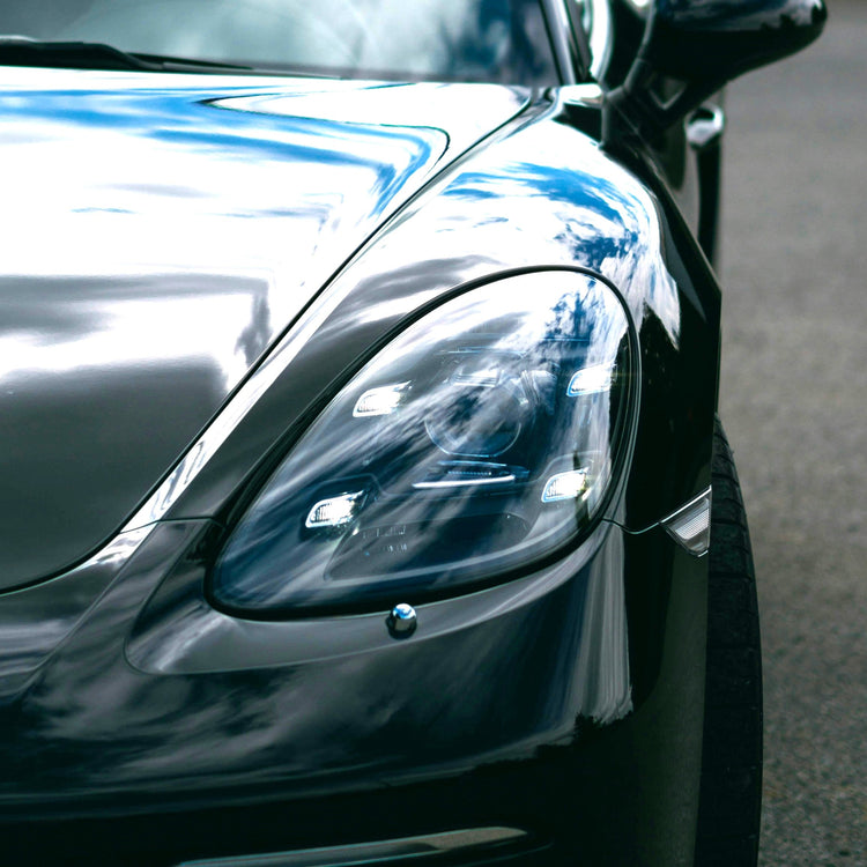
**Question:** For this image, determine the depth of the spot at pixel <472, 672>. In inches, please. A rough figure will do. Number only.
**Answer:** 68

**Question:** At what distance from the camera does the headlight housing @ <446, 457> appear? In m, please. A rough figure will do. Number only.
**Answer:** 1.88

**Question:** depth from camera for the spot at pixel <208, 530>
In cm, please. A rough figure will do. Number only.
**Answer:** 181

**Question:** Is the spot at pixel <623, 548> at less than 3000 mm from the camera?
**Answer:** yep

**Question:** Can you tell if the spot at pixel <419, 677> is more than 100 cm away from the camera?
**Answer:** yep

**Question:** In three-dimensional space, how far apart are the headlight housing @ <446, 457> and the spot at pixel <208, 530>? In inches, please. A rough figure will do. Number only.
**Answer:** 9

